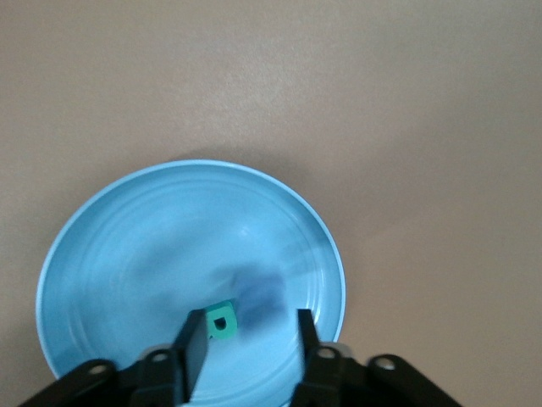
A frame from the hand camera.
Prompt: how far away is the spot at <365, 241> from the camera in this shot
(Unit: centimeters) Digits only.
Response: 25.6

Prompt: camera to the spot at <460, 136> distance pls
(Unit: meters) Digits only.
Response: 0.255

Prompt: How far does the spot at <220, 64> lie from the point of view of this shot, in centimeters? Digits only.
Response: 21.7

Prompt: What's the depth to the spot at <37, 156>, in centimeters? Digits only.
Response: 20.7

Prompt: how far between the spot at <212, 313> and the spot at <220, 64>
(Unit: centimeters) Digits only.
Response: 17.0

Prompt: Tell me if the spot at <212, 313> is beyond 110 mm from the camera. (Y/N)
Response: Y.

